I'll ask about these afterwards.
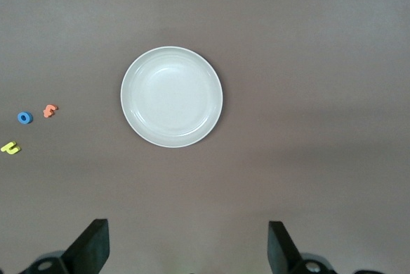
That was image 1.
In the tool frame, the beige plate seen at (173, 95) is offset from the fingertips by 5.7 cm to the left, 7.8 cm up and 39.4 cm forward.
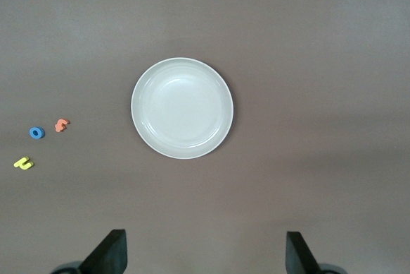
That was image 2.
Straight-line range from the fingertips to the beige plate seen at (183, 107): 40.8 cm.
